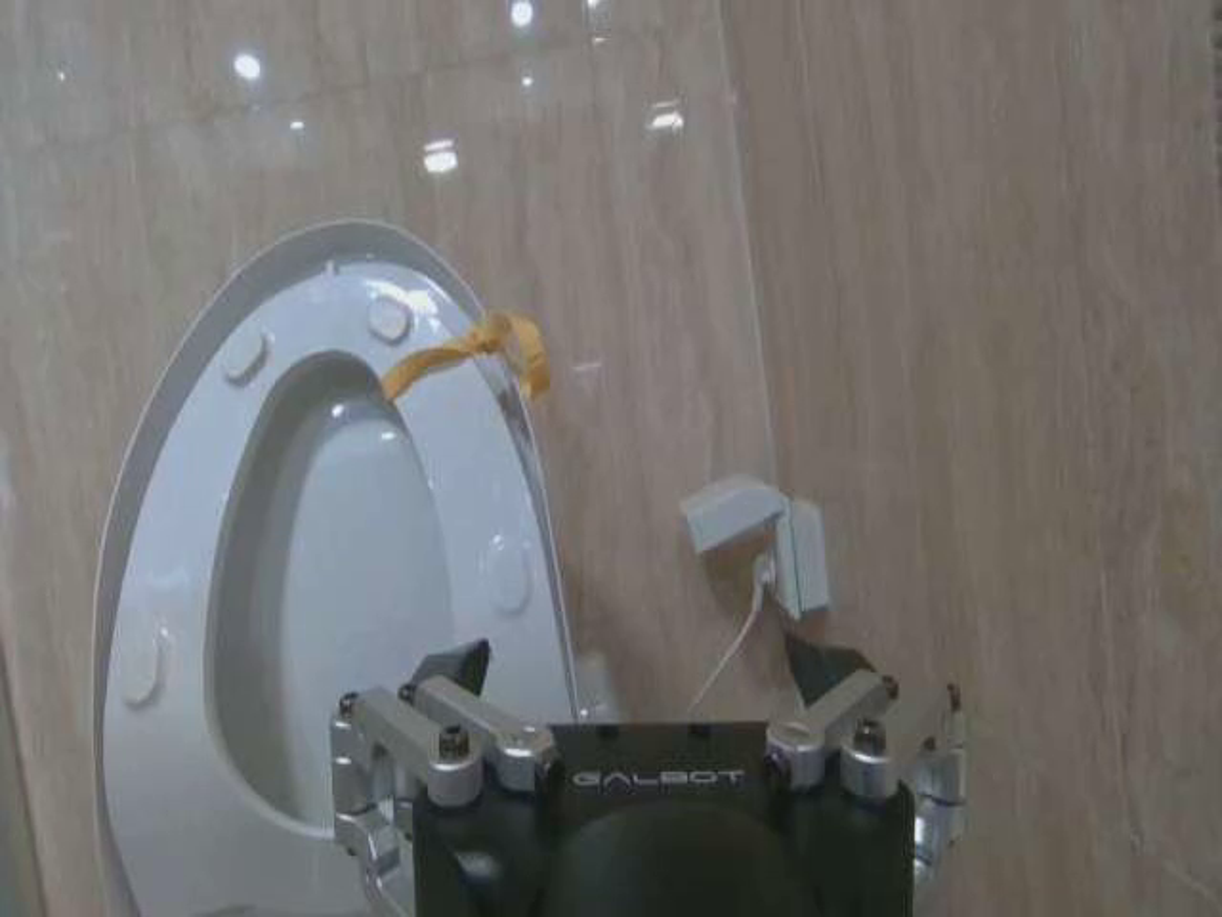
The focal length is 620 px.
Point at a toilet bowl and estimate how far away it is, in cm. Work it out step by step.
Position in the image: (312, 533)
Edge pixels: (100, 570), (556, 566)
Span in the image = sqrt((556 - 100)^2 + (570 - 566)^2) = 456 px
Actual span: about 39.0 cm
Distance = focal length * actual span / span in the image = 620 * 39.0 / 456 = 53.0 cm
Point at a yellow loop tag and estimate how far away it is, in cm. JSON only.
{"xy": [510, 335], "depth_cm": 49.3}
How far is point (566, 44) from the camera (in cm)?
82.8
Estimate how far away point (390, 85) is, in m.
0.816
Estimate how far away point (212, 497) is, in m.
0.527
